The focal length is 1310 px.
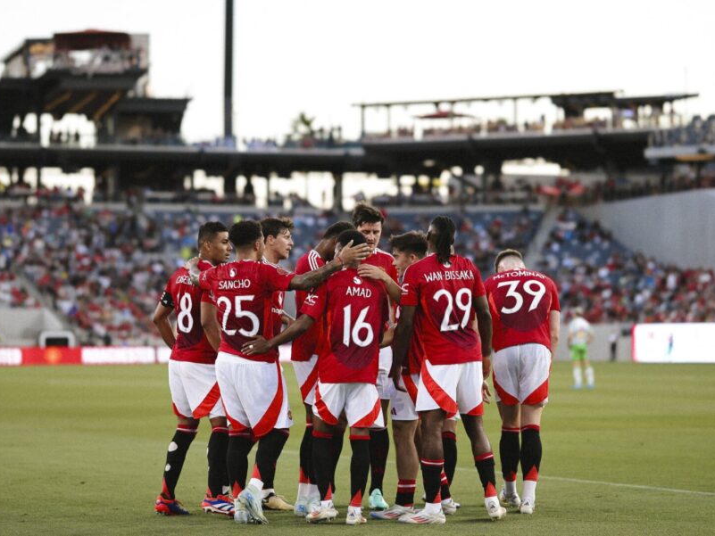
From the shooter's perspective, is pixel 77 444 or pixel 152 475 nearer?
pixel 152 475

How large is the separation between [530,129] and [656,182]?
8660 mm

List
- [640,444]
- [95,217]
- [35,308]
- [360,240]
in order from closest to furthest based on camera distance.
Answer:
[360,240] < [640,444] < [35,308] < [95,217]

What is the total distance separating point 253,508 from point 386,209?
6869 cm

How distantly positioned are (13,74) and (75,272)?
18080mm

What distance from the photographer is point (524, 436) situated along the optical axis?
1207 cm

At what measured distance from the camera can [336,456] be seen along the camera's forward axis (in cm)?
1117

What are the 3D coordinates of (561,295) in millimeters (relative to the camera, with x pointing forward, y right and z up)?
(65476, 10246, -1387)

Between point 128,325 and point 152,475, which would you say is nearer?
point 152,475

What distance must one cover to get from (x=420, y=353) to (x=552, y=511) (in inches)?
75.6

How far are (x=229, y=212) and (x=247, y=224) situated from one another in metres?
67.2

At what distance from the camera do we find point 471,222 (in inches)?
2981

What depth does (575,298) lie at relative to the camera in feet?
211

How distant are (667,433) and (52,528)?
12.5 m

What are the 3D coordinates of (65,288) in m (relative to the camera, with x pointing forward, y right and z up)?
(64.13, -14.35, -1.01)

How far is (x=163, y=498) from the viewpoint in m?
11.6

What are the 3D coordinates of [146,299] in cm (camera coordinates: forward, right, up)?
(6459, -1043, -155)

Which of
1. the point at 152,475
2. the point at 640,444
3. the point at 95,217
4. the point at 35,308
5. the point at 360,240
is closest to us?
the point at 360,240

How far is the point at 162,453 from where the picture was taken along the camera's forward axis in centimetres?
1790

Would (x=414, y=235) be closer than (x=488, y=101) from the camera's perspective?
Yes

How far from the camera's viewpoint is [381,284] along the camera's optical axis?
1109 cm

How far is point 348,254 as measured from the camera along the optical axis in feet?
35.4

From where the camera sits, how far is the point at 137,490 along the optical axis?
529 inches
